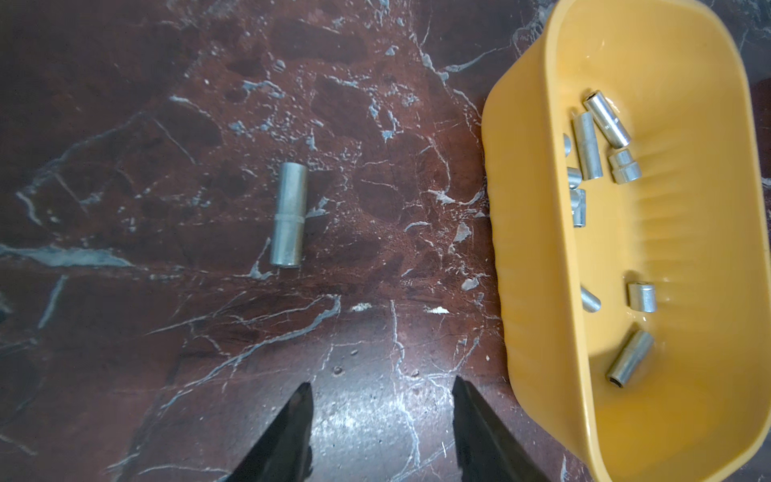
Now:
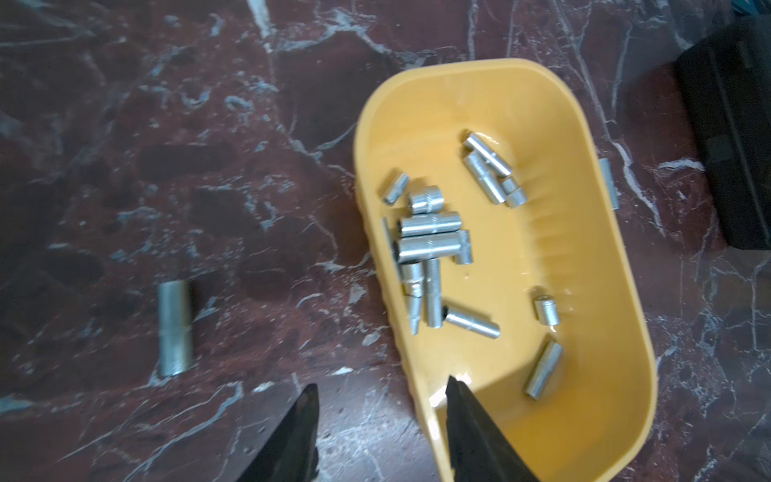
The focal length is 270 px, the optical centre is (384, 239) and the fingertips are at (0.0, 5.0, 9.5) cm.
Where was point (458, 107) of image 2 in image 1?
[586, 61]
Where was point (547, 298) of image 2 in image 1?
[645, 283]
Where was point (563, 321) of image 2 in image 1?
[659, 310]
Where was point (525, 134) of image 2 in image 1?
[658, 102]
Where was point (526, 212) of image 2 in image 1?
[635, 190]
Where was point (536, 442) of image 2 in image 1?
[616, 430]
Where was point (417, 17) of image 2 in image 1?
out of view
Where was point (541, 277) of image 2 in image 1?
[638, 262]
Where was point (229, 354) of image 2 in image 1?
[332, 263]
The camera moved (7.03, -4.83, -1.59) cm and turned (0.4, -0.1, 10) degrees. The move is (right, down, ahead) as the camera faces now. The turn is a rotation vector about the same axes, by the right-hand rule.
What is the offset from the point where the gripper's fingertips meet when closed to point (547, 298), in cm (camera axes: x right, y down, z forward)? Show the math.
In image 1: (645, 283)
Lens distortion: small
Without the rotation = (645, 283) rotated by (-0.4, 0.1, -10) degrees = (650, 239)
Disparity in x = 650 - 547 = 103 px
Pixels from centre = 650 - 384 = 266 px
Depth = (focal length * move right - pixels from centre * move ahead) / disparity = (270 * 7.03 - 266 * (-1.59)) / 103 = (1898.1 - (-422.94)) / 103 = 2321.04 / 103 = 22.5 cm
Right of the camera: about 13.6 cm
Down from the camera: about 4.6 cm
From the fingertips = (right, down, depth) - fingertips = (13.6, 4.6, 22.5) - (0.0, 5.0, 9.5) = (13.6, -0.4, 13.0) cm
Would the fingertips close on that exact spot? no
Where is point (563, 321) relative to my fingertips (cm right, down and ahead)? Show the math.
In image 1: (659, 310)
Lens distortion: small
Without the rotation = (659, 310) rotated by (-0.4, 0.1, -10) degrees = (669, 263)
Disparity in x = 669 - 563 = 106 px
Pixels from centre = 669 - 384 = 285 px
Depth = (focal length * move right - pixels from centre * move ahead) / disparity = (270 * 7.03 - 285 * (-1.59)) / 106 = (1898.1 - (-453.15)) / 106 = 2351.25 / 106 = 22.2 cm
Right of the camera: about 14.7 cm
Down from the camera: about 6.3 cm
From the fingertips = (right, down, depth) - fingertips = (14.7, 6.3, 22.2) - (0.0, 5.0, 9.5) = (14.7, 1.3, 12.7) cm
Would the fingertips close on that exact spot? no
